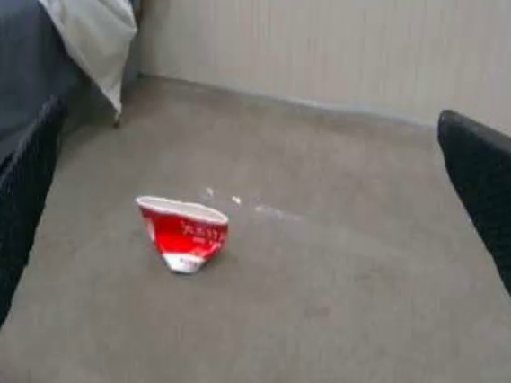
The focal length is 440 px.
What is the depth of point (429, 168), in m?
0.953
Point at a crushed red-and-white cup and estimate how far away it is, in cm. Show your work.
Pixel: (188, 231)
Endpoints: (149, 232), (224, 243)
Span in the image = √((224 − 149)² + (243 − 232)²) = 76 px
Actual span ≈ 12.7 cm
Distance from the camera = focal length × actual span ÷ span in the image = 440 × 12.7 ÷ 76 = 73.5 cm
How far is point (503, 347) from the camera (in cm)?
59.2
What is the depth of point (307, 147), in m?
1.031
